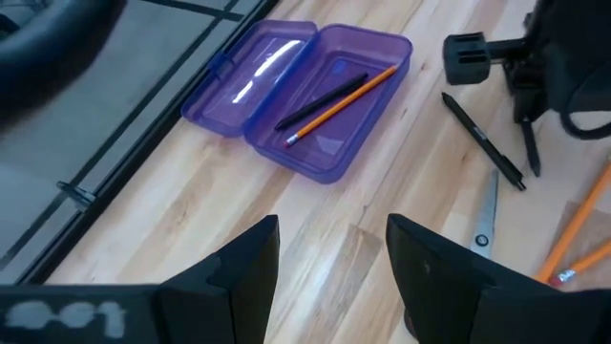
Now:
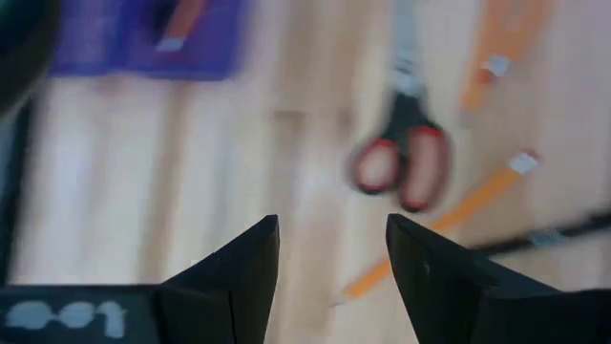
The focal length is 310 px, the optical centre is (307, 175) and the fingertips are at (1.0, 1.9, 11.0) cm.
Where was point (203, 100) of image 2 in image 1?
[297, 192]
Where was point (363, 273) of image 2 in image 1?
out of view
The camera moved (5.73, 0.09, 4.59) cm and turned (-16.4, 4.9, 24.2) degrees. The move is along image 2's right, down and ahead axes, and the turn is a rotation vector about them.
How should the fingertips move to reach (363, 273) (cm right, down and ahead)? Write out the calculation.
Match in image 1: out of view, so can't triangulate
Depth by eye: about 25.2 cm
Right of the camera = (x - centre x) * depth / focal length = (363 - 307) * 25.2 / 310 = 4.6 cm
Down from the camera = (y - centre y) * depth / focal length = (273 - 175) * 25.2 / 310 = 8.0 cm
From the fingertips = (right, down, depth) - fingertips = (4.6, 8.0, 25.2) - (1.0, 1.9, 11.0) = (3.6, 6.1, 14.2) cm
Between the fingers? no
